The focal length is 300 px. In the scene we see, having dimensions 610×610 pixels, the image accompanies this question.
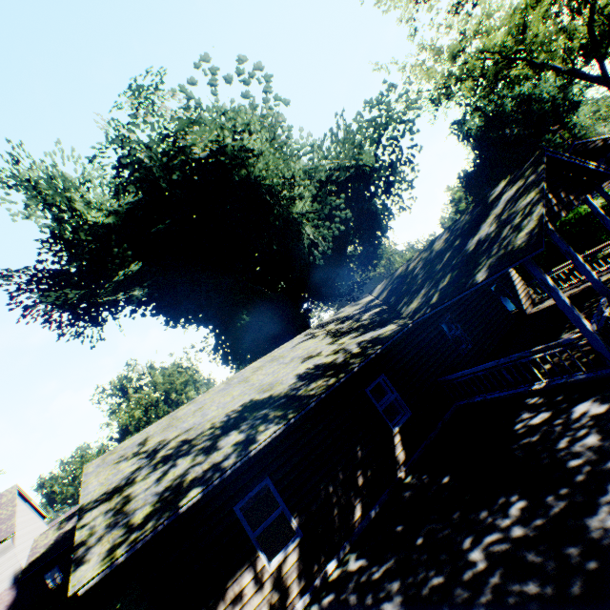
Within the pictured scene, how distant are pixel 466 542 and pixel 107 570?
635 centimetres

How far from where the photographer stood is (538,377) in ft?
30.5

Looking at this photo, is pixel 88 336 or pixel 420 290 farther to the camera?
pixel 88 336

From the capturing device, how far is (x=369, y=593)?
6.10 metres

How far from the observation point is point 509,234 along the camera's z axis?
846cm

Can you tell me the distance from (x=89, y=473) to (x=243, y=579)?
6.12 metres

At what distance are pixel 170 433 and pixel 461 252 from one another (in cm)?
1150

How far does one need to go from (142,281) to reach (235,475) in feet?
56.0

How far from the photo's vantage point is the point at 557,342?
26.2 ft

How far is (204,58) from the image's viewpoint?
67.5 feet

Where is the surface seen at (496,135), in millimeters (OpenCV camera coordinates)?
(40002, -35413, 63844)

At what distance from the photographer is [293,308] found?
26.0 m

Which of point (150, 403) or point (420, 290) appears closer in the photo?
point (420, 290)

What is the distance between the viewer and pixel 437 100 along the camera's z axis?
29500 millimetres

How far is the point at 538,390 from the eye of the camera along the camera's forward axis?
867 centimetres

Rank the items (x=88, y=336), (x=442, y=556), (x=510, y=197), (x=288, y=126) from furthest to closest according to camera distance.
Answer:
(x=288, y=126) → (x=88, y=336) → (x=510, y=197) → (x=442, y=556)

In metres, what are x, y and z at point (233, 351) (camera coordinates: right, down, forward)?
(-6.73, 4.38, 28.92)

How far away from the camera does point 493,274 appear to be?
25.9 ft

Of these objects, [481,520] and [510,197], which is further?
[510,197]

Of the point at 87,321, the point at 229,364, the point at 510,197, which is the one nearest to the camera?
the point at 510,197

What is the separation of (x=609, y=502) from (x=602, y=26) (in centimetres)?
3086

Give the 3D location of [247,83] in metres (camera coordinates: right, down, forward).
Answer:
(-4.01, -15.41, 21.20)

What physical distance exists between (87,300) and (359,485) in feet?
54.0
